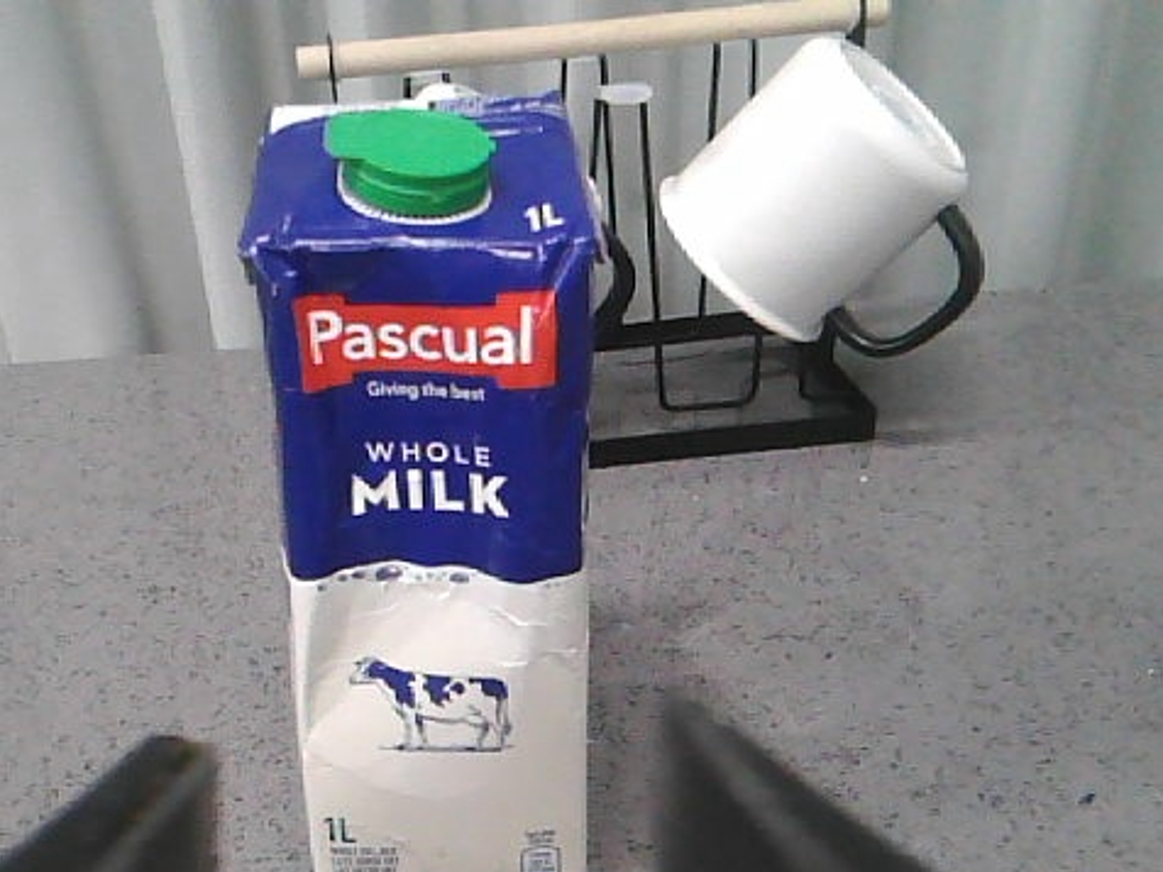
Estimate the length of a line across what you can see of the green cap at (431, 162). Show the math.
Actual size ≈ 3.0 cm
Opposite edges: (340, 162), (487, 162)
Size in pixels = 487 - 340 = 147 px
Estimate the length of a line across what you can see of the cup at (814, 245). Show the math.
Actual size ≈ 10.4 cm
Opposite edges: (745, 313), (939, 123)
Size in pixels = √((939 - 745)² + (313 - 123)²) = 272 px
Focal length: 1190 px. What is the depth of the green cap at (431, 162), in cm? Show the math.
Distance = focal length × actual size / size in pixels = 1190 × 3.0 / 147 = 24.3 cm
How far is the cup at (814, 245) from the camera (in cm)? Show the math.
Distance = focal length × actual size / size in pixels = 1190 × 10.4 / 272 = 45.5 cm
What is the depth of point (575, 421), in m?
0.255
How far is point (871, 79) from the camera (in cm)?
46.0
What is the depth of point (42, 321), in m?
0.704
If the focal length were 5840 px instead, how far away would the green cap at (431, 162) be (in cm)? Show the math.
Distance = focal length × actual size / size in pixels = 5840 × 3.0 / 147 = 119.2 cm
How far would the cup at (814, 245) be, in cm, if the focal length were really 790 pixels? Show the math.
Distance = focal length × actual size / size in pixels = 790 × 10.4 / 272 = 30.2 cm
